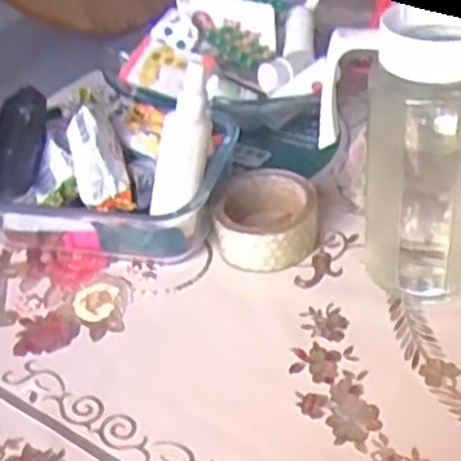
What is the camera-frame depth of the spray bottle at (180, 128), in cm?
57.8
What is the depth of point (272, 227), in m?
0.596
